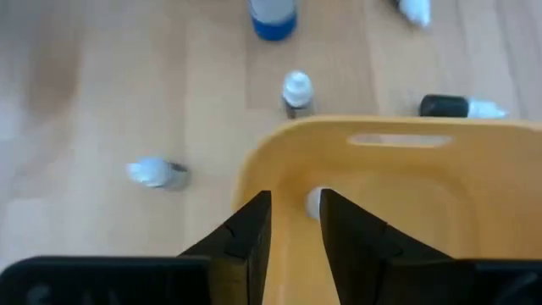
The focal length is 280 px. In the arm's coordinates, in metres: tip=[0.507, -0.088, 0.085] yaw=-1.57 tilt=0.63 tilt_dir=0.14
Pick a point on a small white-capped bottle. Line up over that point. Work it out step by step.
Small white-capped bottle: pixel (312, 202)
Going straight down, the gripper lands at: (301, 214)
Error right in the picture ≈ 0.008 m
Error up in the picture ≈ 0.008 m
Picture right, in the arm's axes = (cos(yaw), sin(yaw)) = (cos(-1.57), sin(-1.57)) = (0.001, -1.000)
Picture up, in the arm's axes = (-sin(yaw), cos(yaw)) = (1.000, 0.001)
Move = error right × picture right + error up × picture up = 0.008 × (0.001, -1.000) + 0.008 × (1.000, 0.001) = (0.008, -0.008) m
New position = tip + move = (0.507, -0.088) + (0.008, -0.008) = (0.515, -0.096) m
Length of the move = √(0.008² + (-0.008)²) = 0.011 m
Lined up before the move (within 0.02 m)? 0.011 < 0.02, so yes
